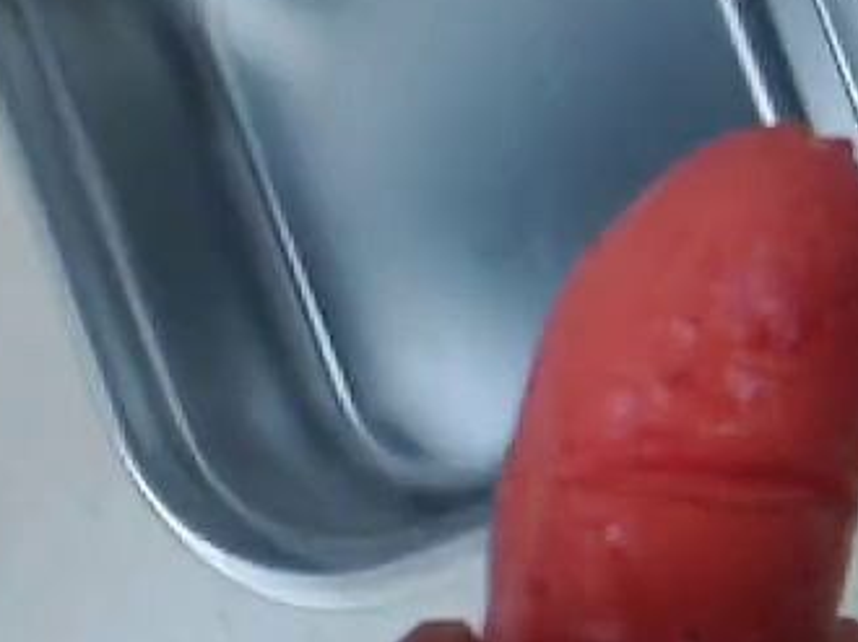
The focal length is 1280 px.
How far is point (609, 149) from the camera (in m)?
0.256
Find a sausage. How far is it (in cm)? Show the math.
Location: (716, 367)
Edges: (491, 561), (832, 619)
Size in the image = sqrt((832 - 491)^2 + (619 - 561)^2) = 346 px
Real size: about 2.7 cm
Distance from the camera = focal length * real size / size in the image = 1280 * 2.7 / 346 = 10.0 cm
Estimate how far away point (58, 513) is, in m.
0.275
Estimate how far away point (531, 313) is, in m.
0.259
